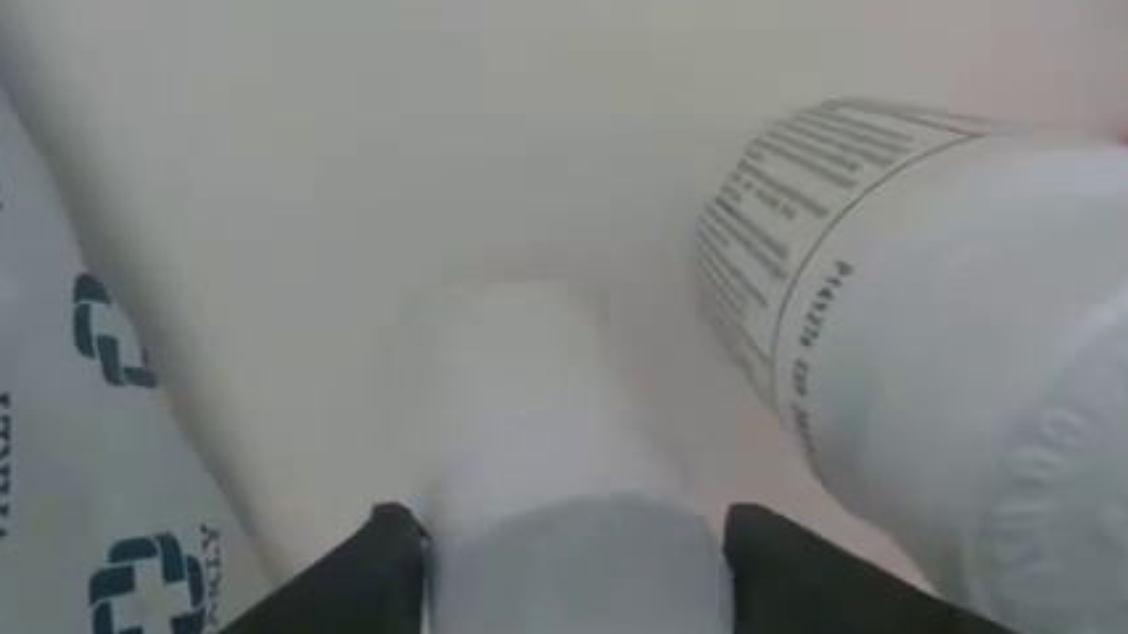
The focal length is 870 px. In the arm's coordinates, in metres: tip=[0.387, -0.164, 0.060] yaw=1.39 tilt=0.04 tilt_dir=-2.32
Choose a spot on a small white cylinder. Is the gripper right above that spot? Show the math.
Small white cylinder: pixel (569, 540)
Where the gripper would land: (564, 567)
Error right in the image ≈ -0.001 m
Error up in the image ≈ 0.012 m
Image right, in the arm's axes = (cos(yaw), sin(yaw)) = (cos(1.39), sin(1.39)) = (0.180, 0.984)
Image up, in the arm's axes = (-sin(yaw), cos(yaw)) = (-0.984, 0.180)
Move = error right × image right + error up × image up = -0.001 × (0.180, 0.984) + 0.012 × (-0.984, 0.180) = (-0.012, 0.001) m
Goal = tip + move = (0.387, -0.164) + (-0.012, 0.001) = (0.375, -0.163) m
Distance to move = √((-0.012)² + 0.001²) = 0.012 m
Lined up (within 0.02 m)? 0.012 < 0.02, so yes
